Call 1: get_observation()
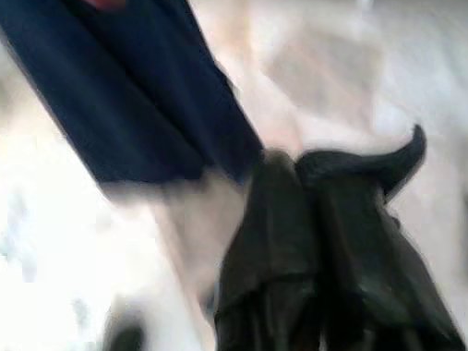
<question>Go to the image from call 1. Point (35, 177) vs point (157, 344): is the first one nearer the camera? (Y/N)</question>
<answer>N</answer>
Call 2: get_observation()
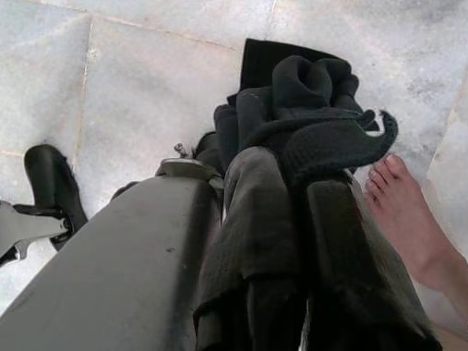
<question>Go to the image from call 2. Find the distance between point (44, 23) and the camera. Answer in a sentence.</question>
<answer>Point (44, 23) appears at a camera distance of 23.8 inches.</answer>
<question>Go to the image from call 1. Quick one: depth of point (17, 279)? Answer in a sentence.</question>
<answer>The photo places point (17, 279) at a depth of 29.2 inches.</answer>
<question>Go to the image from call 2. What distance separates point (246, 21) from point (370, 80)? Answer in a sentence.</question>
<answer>The estimated distance from point (370, 80) to point (246, 21) is 8.7 inches.</answer>
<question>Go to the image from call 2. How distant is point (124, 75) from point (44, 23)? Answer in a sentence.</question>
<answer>Point (124, 75) lies at a distance from point (44, 23) of about 5.9 inches.</answer>
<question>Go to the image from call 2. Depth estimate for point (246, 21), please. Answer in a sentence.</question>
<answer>The range from the camera to point (246, 21) is 23.2 inches.</answer>
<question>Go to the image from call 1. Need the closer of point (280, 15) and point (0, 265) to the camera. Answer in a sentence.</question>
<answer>Measured from the camera, the closer of point (280, 15) and point (0, 265) is point (0, 265).</answer>
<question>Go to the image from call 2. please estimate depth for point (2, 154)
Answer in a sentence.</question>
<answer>The range from the camera to point (2, 154) is 25.3 inches.</answer>
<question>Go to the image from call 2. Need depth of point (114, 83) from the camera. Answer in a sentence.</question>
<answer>Point (114, 83) is at a depth of 24.2 inches.</answer>
